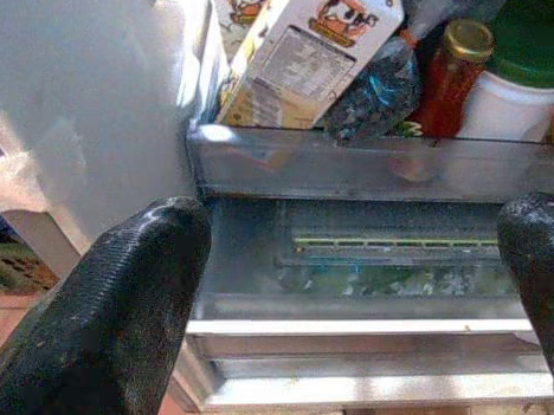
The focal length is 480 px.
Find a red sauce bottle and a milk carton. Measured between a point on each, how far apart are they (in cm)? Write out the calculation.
Red sauce bottle: pixel (452, 72), depth ≈ 35.0 cm
Milk carton: pixel (303, 25), depth ≈ 30.2 cm
Difference in the image plane ≈ 10.7 cm
Depth difference = 35.0 - 30.2 = 4.8 cm
Straight-line distance = sqrt(difference in the image plane^2 + depth difference^2) = sqrt(10.7^2 + 4.8^2) = 11.7 cm
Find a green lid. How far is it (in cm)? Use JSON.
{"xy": [528, 80], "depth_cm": 36.0}
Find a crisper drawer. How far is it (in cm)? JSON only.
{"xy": [397, 264], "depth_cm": 46.3}
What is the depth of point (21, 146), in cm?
18.5
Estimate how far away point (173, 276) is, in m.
0.081
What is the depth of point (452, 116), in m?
0.385
